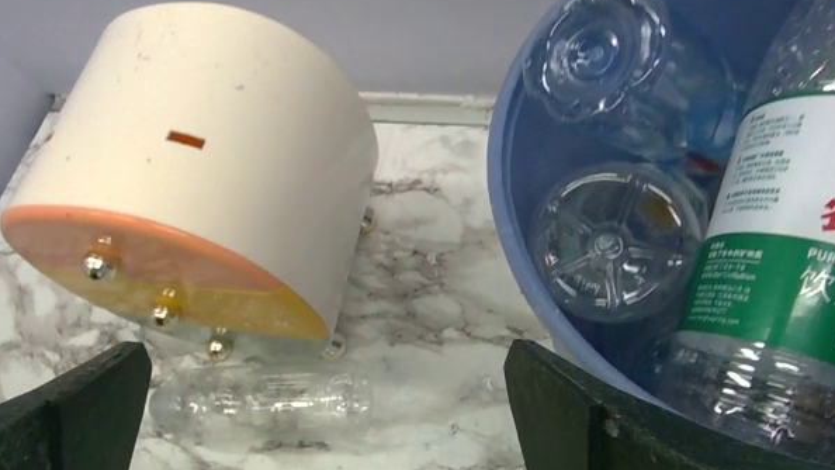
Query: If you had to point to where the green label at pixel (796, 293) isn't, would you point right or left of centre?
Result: left
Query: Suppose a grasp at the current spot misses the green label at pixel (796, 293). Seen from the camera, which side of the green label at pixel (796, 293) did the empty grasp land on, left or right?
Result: left
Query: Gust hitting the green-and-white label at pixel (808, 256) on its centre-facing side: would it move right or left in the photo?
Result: right
